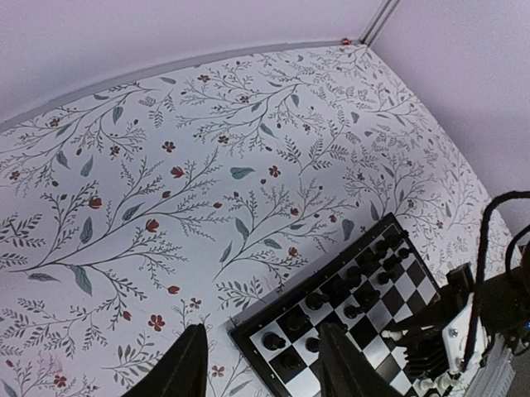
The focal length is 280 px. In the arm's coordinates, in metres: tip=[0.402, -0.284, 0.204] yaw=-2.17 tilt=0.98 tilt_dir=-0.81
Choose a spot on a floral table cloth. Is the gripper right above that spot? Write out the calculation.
Floral table cloth: at (168, 198)
Going straight down, the gripper lands at: (205, 334)
Offset right in the image ≈ -0.054 m
Offset up in the image ≈ 0.148 m
Image right, in the arm's axes = (cos(yaw), sin(yaw)) = (cos(-2.17), sin(-2.17)) = (-0.564, -0.826)
Image up, in the arm's axes = (-sin(yaw), cos(yaw)) = (0.826, -0.564)
Move = offset right × image right + offset up × image up = -0.054 × (-0.564, -0.826) + 0.148 × (0.826, -0.564) = (0.153, -0.039) m
Target = tip + move = (0.402, -0.284) + (0.153, -0.039) = (0.555, -0.323) m
Length of the move = √(0.153² + (-0.039)²) = 0.158 m
Lined up (within 0.02 m)? 0.158 ≥ 0.02, so no
